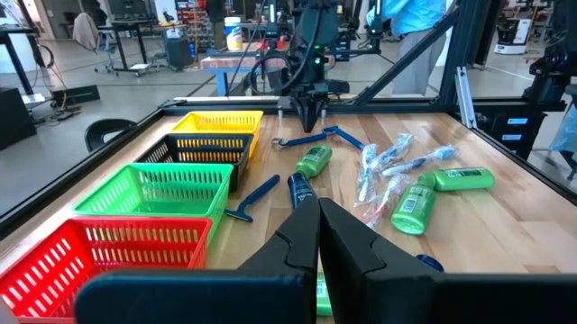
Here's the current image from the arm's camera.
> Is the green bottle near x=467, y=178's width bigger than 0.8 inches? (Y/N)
Y
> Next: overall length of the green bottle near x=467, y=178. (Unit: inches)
3.9
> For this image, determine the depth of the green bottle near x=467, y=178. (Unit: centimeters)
40.8
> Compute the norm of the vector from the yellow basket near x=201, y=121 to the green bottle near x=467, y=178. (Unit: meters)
0.494
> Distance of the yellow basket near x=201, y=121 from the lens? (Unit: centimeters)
61.4
